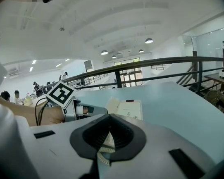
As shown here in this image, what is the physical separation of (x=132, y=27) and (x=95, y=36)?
2808 millimetres

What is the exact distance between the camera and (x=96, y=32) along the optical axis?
3.200 meters

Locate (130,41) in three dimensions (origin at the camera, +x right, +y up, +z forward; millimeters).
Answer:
(1833, 4541, 4802)

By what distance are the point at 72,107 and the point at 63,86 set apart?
0.068 meters

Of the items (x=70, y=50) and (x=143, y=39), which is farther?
(x=143, y=39)

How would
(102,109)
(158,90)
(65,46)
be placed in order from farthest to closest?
1. (65,46)
2. (158,90)
3. (102,109)

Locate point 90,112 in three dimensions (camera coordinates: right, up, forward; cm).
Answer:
(-6.6, -7.2, 18.3)

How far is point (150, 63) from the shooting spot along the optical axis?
2.174ft

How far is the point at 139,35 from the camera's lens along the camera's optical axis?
3951mm

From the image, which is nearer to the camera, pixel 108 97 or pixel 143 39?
pixel 108 97

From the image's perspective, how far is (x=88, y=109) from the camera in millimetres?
183

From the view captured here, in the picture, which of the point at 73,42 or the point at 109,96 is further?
the point at 73,42

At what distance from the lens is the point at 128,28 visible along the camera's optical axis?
122.08 inches

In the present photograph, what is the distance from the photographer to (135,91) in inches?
23.82

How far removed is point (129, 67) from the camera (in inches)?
29.96

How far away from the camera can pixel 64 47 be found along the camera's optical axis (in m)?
2.843

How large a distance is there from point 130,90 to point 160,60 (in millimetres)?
555

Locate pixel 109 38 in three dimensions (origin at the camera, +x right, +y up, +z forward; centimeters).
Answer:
(-21.7, 421.1, 418.8)

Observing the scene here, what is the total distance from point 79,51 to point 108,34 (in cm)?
262.1

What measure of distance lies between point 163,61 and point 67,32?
4797mm

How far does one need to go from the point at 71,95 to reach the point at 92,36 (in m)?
5.290

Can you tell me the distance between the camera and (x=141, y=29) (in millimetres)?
3141

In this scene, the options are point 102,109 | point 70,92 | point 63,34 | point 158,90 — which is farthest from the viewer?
point 63,34
